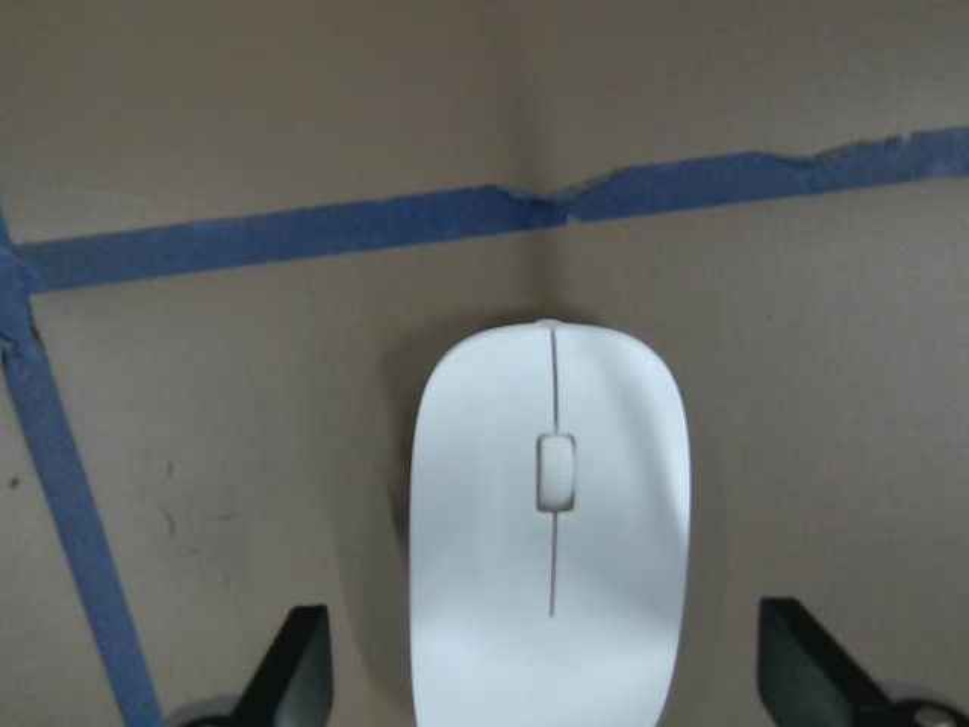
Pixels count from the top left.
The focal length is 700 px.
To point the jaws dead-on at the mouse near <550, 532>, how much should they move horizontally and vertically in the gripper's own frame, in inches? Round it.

Right 0 in and up 1 in.

